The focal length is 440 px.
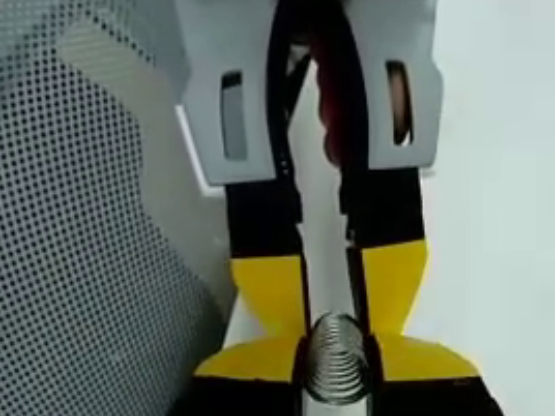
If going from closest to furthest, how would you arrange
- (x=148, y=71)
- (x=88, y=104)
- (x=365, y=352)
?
(x=365, y=352), (x=88, y=104), (x=148, y=71)

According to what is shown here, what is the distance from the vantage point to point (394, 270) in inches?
5.09

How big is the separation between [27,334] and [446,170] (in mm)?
250

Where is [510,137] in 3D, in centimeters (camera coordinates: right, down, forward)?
(15.7, -4.4, 26.4)

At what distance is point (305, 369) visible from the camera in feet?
0.358

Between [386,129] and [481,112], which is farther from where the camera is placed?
[481,112]

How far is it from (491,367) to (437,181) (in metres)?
0.118

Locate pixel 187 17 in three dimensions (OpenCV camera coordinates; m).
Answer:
(-0.028, -0.055, 0.119)

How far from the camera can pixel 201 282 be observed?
0.894 feet

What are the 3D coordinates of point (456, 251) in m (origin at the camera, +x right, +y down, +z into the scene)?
(0.103, 0.027, 0.239)

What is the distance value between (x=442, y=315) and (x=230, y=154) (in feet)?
0.531

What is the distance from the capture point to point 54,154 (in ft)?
0.580

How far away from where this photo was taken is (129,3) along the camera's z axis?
0.604ft

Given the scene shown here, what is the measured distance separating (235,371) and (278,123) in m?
0.075

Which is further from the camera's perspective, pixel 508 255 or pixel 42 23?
pixel 508 255

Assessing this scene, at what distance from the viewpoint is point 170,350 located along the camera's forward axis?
250mm

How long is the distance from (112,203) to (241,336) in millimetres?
98

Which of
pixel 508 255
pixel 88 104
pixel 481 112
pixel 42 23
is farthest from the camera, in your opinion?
pixel 481 112

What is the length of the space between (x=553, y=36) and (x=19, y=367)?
0.432 m

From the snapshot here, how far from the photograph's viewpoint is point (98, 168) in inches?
7.82

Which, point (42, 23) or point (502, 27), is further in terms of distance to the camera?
point (502, 27)

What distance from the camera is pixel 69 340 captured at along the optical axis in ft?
0.626

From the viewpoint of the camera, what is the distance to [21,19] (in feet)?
0.477
